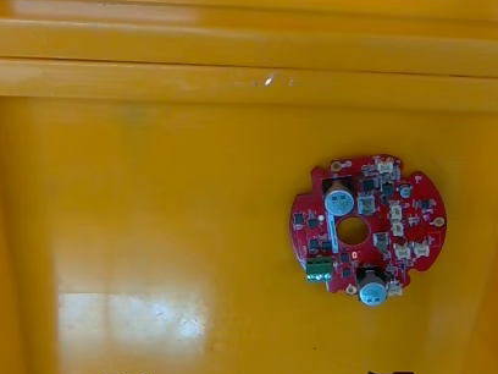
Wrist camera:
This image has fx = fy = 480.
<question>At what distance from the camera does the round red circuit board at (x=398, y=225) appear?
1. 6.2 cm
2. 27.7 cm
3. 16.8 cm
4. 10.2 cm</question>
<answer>2</answer>
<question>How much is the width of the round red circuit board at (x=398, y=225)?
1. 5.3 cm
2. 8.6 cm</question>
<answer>2</answer>
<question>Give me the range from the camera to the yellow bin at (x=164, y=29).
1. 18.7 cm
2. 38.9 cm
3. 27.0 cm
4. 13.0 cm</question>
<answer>1</answer>
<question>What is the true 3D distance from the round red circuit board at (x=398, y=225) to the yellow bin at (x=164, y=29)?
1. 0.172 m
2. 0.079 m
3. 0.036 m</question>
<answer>1</answer>
